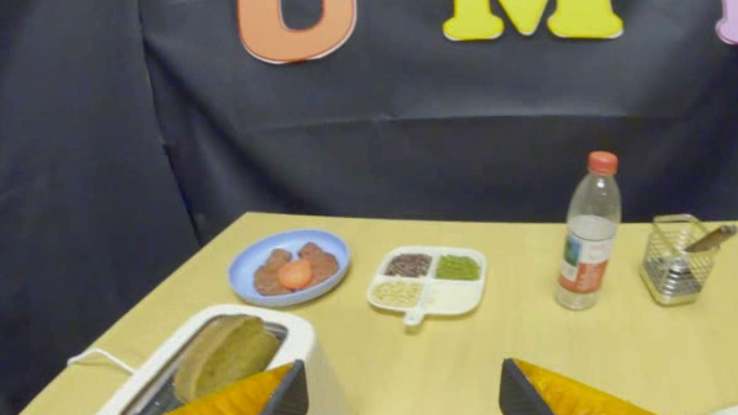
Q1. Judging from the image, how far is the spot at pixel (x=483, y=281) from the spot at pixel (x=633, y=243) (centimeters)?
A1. 30.2 cm

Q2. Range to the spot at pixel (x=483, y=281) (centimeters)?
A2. 53.4 cm

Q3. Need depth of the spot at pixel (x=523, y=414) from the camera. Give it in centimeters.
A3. 10.9 cm

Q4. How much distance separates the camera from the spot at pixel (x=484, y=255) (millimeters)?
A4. 625 mm

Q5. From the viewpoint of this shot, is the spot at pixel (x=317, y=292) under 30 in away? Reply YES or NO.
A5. YES

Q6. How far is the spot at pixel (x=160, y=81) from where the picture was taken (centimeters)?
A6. 83.0 cm

